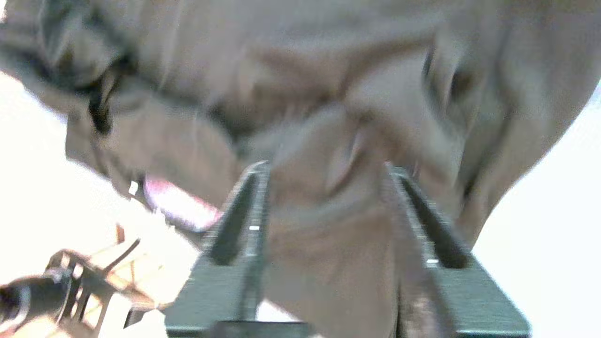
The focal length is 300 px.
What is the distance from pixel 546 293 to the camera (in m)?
0.184

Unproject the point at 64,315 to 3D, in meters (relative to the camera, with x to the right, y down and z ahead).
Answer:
(-0.470, 0.288, 0.611)

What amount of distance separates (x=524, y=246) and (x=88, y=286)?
719 millimetres

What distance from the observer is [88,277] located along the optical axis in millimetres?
602

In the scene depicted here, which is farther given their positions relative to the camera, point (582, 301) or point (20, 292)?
point (20, 292)

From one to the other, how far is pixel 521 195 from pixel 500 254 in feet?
0.135

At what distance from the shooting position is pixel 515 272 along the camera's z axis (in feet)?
0.625

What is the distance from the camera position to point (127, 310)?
1.797 ft

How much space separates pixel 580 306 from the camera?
17.6 centimetres

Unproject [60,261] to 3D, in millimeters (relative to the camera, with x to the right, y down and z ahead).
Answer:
(-496, 185, 635)

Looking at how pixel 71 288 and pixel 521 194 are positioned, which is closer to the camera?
pixel 521 194

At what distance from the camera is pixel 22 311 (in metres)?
0.541

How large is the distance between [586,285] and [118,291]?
2.160ft

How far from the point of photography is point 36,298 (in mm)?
556

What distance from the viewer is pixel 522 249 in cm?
18.6

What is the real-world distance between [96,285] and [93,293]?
0.018 m

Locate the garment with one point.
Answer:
(281, 70)

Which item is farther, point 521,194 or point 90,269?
point 90,269
